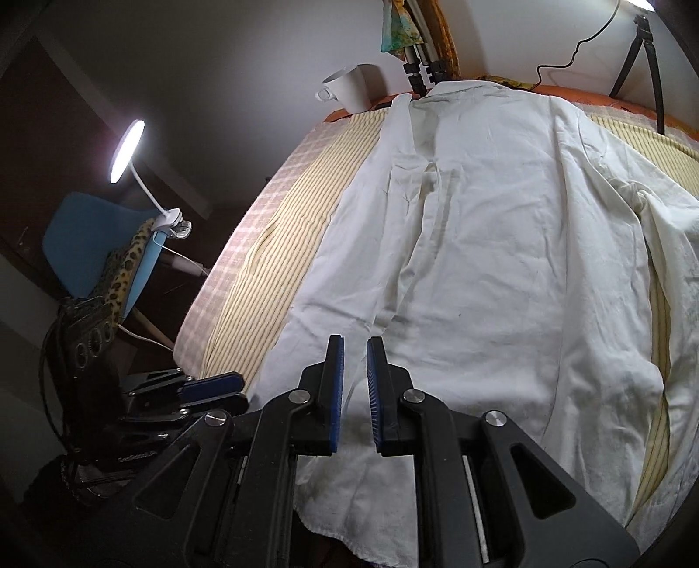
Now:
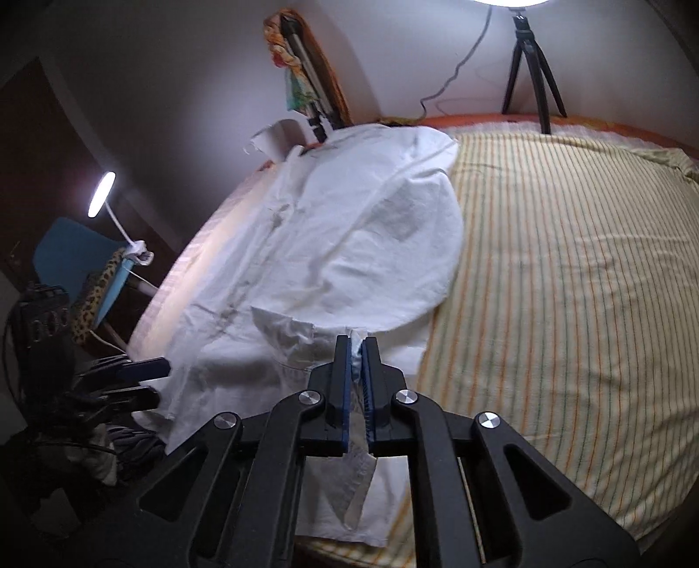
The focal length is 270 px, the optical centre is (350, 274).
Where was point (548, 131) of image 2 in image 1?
[663, 131]
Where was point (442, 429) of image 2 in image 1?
on the gripper
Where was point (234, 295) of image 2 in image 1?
[394, 293]
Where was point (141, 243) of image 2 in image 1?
[176, 211]
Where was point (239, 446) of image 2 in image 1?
on the gripper
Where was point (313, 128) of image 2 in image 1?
[410, 76]
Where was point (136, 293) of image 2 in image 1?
[170, 271]
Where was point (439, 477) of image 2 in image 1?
on the gripper
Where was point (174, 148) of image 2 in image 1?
[207, 102]
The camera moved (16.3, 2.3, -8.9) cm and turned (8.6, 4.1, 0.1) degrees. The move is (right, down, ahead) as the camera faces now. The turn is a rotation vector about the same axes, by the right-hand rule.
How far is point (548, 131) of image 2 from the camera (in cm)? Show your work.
Match in image 1: (663, 131)
Lens distortion: too large to triangulate
Depth by eye ≈ 28.1 cm
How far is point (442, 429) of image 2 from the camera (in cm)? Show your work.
Match in image 1: it moves with the camera, so can't triangulate
Depth by eye ≈ 5.9 cm
